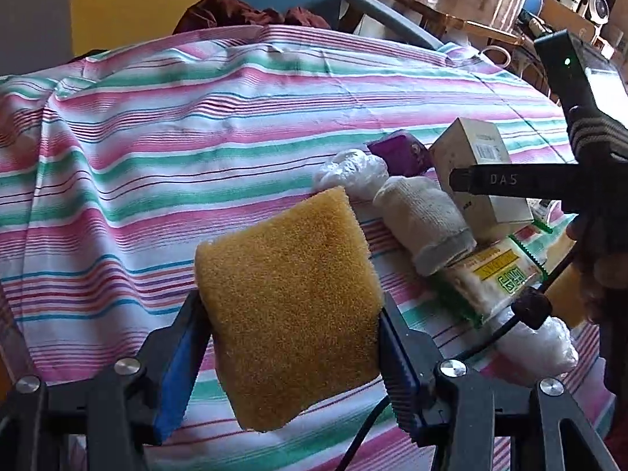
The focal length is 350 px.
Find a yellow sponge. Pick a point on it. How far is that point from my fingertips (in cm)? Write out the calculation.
Where the fingertips would meet: at (287, 297), depth ≈ 13.1 cm
Yellow sponge: at (291, 308), depth ≈ 10.3 cm
Ahead = object depth − fingertip depth = 10.3 − 13.1 = -2.8 cm
Right of the fingertips ≈ 0.1 cm
Down from the fingertips ≈ -0.4 cm
Straight-line distance = √(ahead² + right² + down²) = √((-2.8)² + 0.1² + (-0.4)²) = 2.8 cm
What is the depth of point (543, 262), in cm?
27.0
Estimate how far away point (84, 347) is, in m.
0.164
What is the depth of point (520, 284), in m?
0.221
